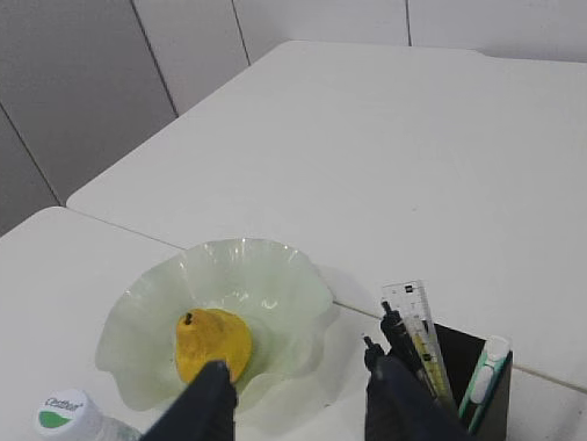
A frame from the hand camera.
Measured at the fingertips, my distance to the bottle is 25 cm.
